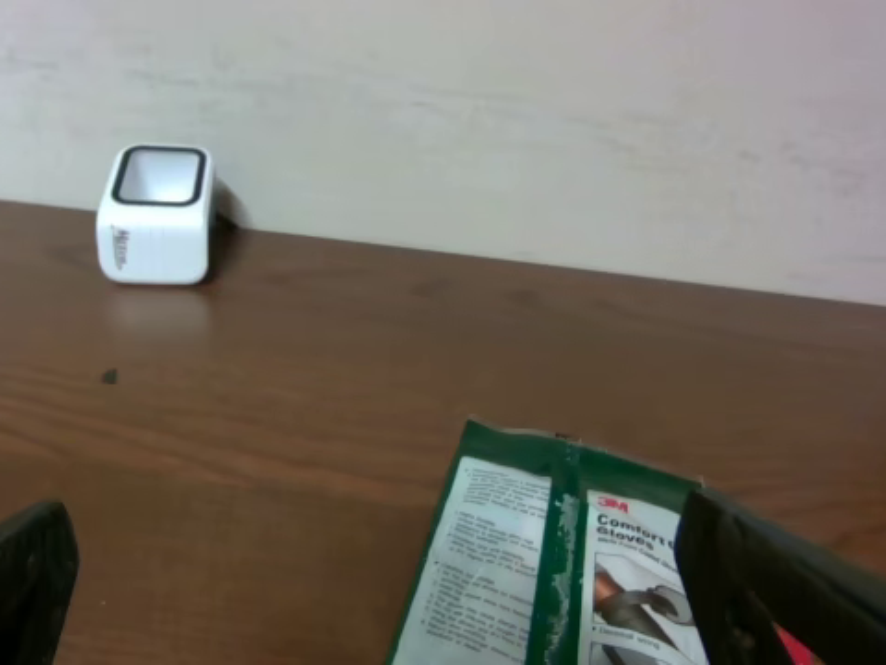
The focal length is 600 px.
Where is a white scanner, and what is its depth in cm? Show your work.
Position in the image: (161, 215)
Opposite edges: (98, 212), (211, 217)
Size in the image = √((211 − 98)² + (217 − 212)²) = 113 px
Physical size ≈ 8.7 cm
Distance from the camera = focal length × physical size / size in the image = 600 × 8.7 / 113 = 46.2 cm
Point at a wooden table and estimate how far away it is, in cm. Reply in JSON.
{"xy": [242, 407], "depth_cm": 38.1}
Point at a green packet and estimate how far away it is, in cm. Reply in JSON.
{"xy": [556, 553], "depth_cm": 28.2}
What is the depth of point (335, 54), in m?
0.524
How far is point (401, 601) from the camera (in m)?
0.273
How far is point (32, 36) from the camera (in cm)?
54.5
